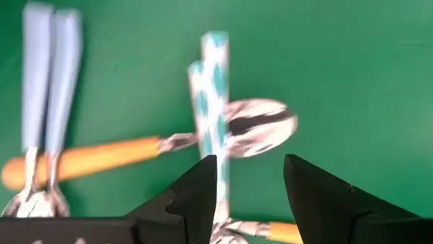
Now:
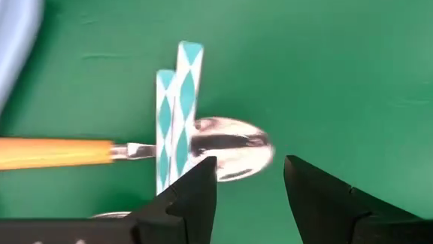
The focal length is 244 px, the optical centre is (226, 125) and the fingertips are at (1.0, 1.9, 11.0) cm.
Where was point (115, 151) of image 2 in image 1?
[162, 144]
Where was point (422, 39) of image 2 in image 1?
out of view
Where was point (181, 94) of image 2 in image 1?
[211, 83]
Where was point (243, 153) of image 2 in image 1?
[270, 128]
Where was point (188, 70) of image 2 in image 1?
[214, 61]
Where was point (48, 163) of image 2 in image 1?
[108, 164]
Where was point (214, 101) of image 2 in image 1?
[241, 82]
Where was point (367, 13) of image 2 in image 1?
out of view
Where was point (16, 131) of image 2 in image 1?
[79, 142]
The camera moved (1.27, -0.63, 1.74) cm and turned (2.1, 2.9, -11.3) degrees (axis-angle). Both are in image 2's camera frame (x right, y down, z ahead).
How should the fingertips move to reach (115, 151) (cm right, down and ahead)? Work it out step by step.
Same point in image 1: (162, 144)
Lens distortion: small
Corrected for the turn = (162, 144) rotated by (-2.1, -2.9, 11.3) degrees = (145, 139)
Disparity in x = 145 - 115 = 30 px
Pixels from centre = 145 - 226 = -81 px
Depth = (focal length * move right - pixels from centre * move ahead) / disparity = (244 * 1.27 - (-81) * 1.74) / 30 = (309.88 - (-140.94)) / 30 = 450.82 / 30 = 15.0 cm
Right of the camera = (x - centre x) * depth / focal length = (115 - 226) * 15.0 / 244 = -6.8 cm
Down from the camera = (y - centre y) * depth / focal length = (151 - 125) * 15.0 / 244 = 1.6 cm
From the fingertips = (right, down, depth) - fingertips = (-6.8, 1.6, 15.0) - (1.0, 1.9, 11.0) = (-7.8, -0.3, 4.0) cm
Between the fingers? no
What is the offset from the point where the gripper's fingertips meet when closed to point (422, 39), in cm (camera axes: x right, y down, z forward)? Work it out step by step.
Same point in image 1: out of view, so can't triangulate
Depth by eye: about 20.3 cm
Right of the camera: about 16.5 cm
Down from the camera: about -7.3 cm
From the fingertips = (right, down, depth) - fingertips = (16.5, -7.3, 20.3) - (1.0, 1.9, 11.0) = (15.5, -9.2, 9.3) cm
Between the fingers? no
